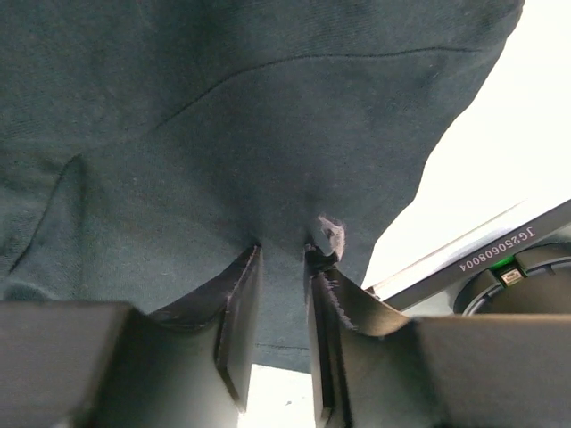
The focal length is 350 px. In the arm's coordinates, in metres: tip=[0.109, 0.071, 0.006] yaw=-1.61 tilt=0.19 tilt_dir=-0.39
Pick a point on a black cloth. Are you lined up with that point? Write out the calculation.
Black cloth: at (177, 133)
Where the gripper would land: (280, 255)
Error right in the image ≈ -0.031 m
Error up in the image ≈ 0.060 m
Image right, in the arm's axes = (cos(yaw), sin(yaw)) = (cos(-1.61), sin(-1.61)) = (-0.039, -0.999)
Image up, in the arm's axes = (-sin(yaw), cos(yaw)) = (0.999, -0.039)
Move = error right · image right + error up · image up = -0.031 · (-0.039, -0.999) + 0.060 · (0.999, -0.039) = (0.061, 0.029) m
Goal = tip + move = (0.109, 0.071) + (0.061, 0.029) = (0.170, 0.100) m
Length of the move = √(0.061² + 0.029²) = 0.068 m
Lined up (within 0.02 m)? 0.068 ≥ 0.02, so no
